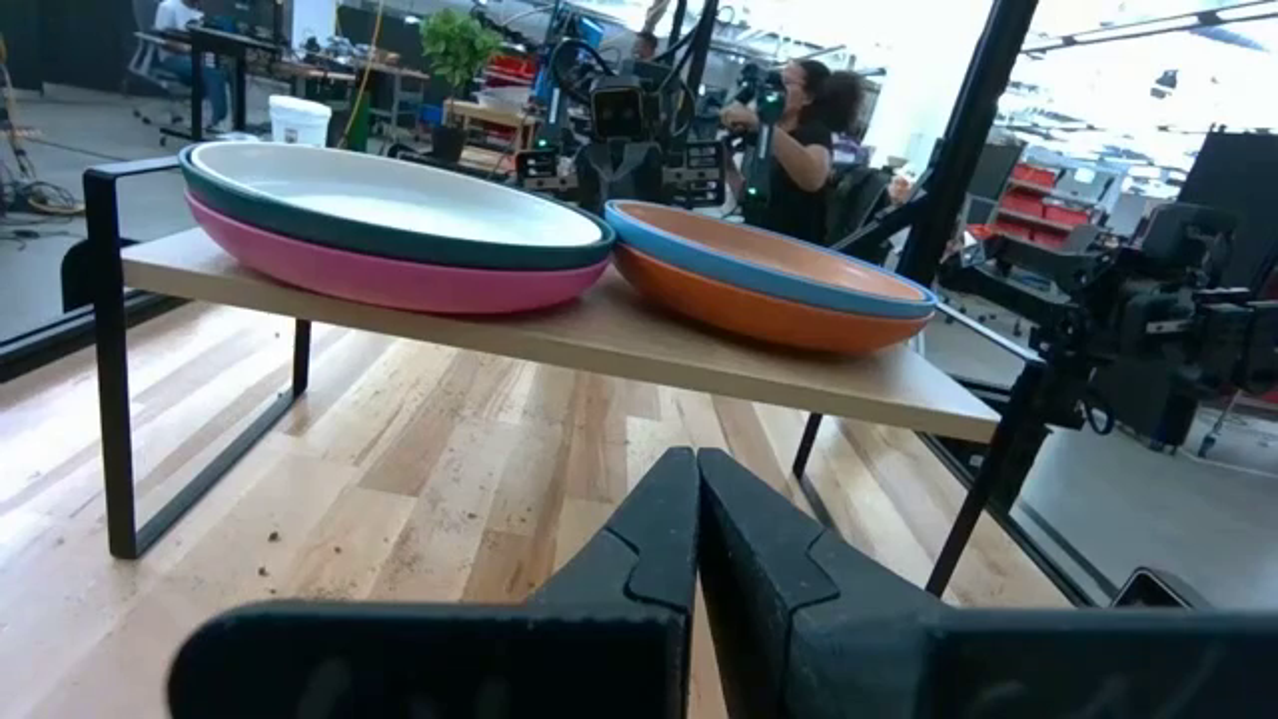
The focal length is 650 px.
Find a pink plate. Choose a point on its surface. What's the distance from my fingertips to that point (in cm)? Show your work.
Where the fingertips would meet: pixel (703, 477), depth ≈ 11.0 cm
Pink plate: pixel (374, 280), depth ≈ 24.3 cm
Ahead = object depth - fingertip depth = 24.3 - 11.0 = 13.3 cm
Right of the fingertips ≈ -11.1 cm
Down from the fingertips ≈ -5.1 cm
Total distance = √(ahead² + right² + down²) = √(13.3² + (-11.1)² + (-5.1)²) = 18.1 cm
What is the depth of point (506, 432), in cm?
49.3
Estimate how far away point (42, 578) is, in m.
0.282
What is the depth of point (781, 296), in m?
0.296
